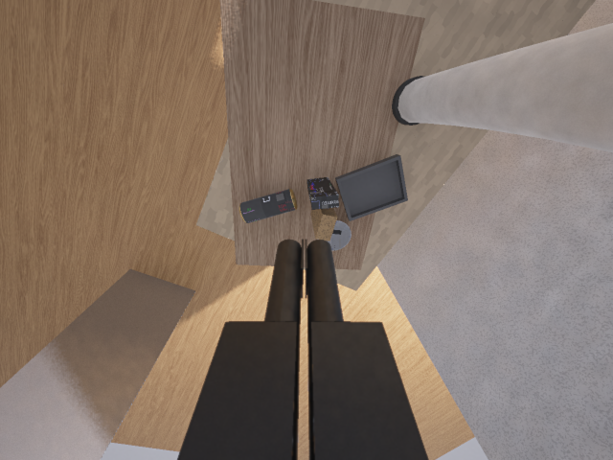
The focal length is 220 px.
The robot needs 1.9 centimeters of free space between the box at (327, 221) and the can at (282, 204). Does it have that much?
yes

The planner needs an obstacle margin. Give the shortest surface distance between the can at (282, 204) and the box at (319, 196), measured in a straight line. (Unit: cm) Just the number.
3.6

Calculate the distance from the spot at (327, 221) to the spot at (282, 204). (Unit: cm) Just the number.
12.6

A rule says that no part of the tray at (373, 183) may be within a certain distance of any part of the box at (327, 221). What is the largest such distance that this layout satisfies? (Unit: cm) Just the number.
3.1

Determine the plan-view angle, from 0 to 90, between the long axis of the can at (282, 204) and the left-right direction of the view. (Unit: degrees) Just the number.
16

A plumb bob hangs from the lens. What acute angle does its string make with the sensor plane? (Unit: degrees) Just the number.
63

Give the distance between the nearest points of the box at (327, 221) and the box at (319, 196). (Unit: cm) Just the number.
1.4

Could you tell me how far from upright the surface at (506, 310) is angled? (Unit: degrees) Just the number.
0

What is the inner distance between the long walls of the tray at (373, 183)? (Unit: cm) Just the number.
10.3

